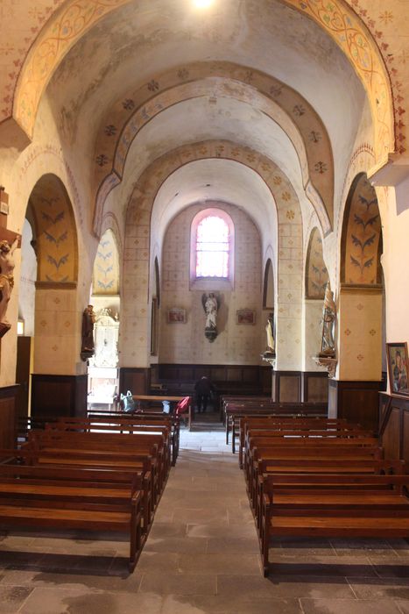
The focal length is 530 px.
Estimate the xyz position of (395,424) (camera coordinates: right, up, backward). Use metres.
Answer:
(2.65, -1.62, -7.35)

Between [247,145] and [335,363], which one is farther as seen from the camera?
[247,145]

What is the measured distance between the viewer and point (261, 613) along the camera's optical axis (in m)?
4.18

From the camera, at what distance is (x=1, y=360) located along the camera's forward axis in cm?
755

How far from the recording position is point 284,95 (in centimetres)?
1217

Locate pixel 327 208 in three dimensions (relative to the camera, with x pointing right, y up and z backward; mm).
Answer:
(2792, 2228, -11969)

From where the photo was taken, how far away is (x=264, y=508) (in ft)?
17.1

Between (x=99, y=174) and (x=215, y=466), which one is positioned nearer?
(x=215, y=466)

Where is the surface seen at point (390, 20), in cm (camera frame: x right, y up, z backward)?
(239, 368, -682)

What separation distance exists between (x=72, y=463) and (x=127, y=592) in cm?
242

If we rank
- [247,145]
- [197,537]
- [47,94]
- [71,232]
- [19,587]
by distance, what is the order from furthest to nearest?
[247,145], [71,232], [47,94], [197,537], [19,587]

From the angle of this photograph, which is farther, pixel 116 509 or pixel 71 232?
pixel 71 232

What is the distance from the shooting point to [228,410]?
13.0 m

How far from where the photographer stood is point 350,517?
202 inches

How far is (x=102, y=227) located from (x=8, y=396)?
22.9 feet

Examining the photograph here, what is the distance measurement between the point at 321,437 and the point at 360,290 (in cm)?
357

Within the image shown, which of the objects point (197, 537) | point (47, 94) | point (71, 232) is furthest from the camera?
point (71, 232)

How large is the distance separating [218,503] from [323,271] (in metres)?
10.6

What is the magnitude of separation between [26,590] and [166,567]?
4.21ft

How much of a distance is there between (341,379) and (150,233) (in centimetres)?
853

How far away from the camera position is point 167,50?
439 inches

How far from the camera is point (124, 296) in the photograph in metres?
16.8

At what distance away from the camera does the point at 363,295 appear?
440 inches
